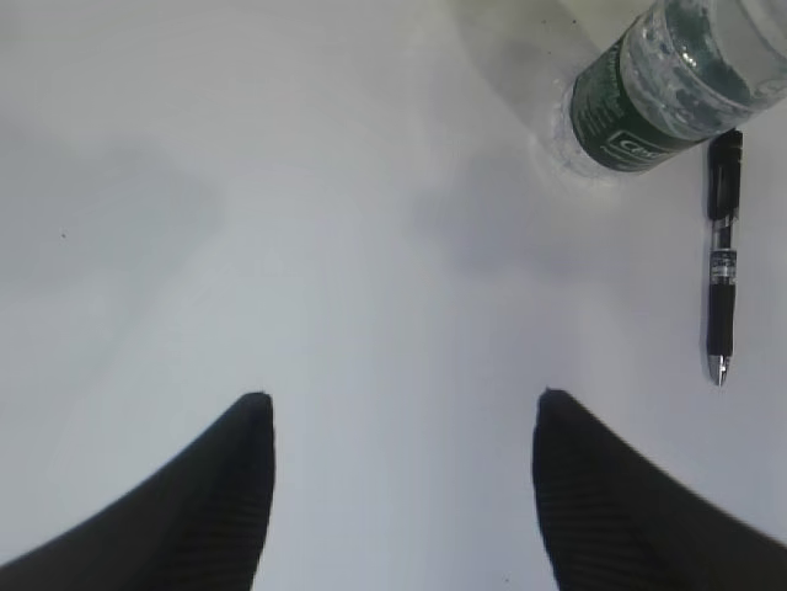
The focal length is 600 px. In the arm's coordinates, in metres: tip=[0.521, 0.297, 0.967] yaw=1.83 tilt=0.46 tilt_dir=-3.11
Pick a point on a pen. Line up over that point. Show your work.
Pen: pixel (722, 251)
Going straight down, the gripper lands at: (356, 368)
Gap right in the image ≈ 0.196 m
Gap up in the image ≈ 0.065 m
Image right, in the arm's axes = (cos(yaw), sin(yaw)) = (cos(1.83), sin(1.83)) = (-0.256, 0.967)
Image up, in the arm's axes = (-sin(yaw), cos(yaw)) = (-0.967, -0.256)
Move = gap right × image right + gap up × image up = 0.196 × (-0.256, 0.967) + 0.065 × (-0.967, -0.256) = (-0.113, 0.173) m
New position = tip + move = (0.521, 0.297) + (-0.113, 0.173) = (0.408, 0.470) m
Distance to move = √((-0.113)² + 0.173²) = 0.207 m
Already lined up (within 0.02 m)? 0.207 ≥ 0.02, so no
